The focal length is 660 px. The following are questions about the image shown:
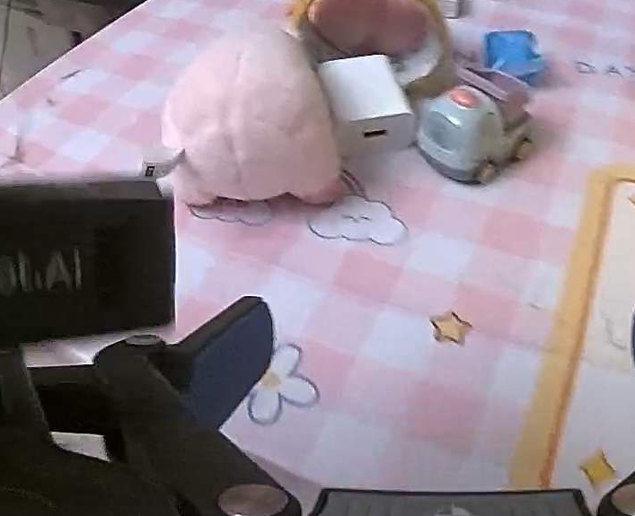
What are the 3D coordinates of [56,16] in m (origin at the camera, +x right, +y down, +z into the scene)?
(-0.521, -0.436, 1.169)

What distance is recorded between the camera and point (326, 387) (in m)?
0.260

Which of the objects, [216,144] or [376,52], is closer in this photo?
[216,144]

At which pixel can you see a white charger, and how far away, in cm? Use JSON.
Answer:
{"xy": [367, 108], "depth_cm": 33.9}

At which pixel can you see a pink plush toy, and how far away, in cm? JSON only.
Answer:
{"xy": [254, 122], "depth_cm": 28.0}

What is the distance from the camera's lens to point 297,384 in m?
0.261

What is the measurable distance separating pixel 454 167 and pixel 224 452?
275mm

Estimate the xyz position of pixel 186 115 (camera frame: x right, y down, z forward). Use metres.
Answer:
(-0.058, -0.060, 0.286)

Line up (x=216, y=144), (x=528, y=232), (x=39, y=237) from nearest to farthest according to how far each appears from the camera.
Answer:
(x=39, y=237), (x=216, y=144), (x=528, y=232)

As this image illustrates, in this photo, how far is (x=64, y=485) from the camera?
0.208 feet

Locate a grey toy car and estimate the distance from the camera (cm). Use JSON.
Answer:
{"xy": [472, 136], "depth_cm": 31.5}

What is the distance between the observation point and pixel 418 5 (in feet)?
1.225

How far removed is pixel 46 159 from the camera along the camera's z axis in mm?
365

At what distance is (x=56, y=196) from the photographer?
0.117 m

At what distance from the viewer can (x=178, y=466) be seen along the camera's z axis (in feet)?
0.228

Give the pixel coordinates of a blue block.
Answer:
[515,56]

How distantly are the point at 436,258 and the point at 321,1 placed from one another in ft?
0.599

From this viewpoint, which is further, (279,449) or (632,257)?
(632,257)

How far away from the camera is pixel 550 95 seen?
1.272ft

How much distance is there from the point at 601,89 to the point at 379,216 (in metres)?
0.185

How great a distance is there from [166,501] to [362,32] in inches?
14.80
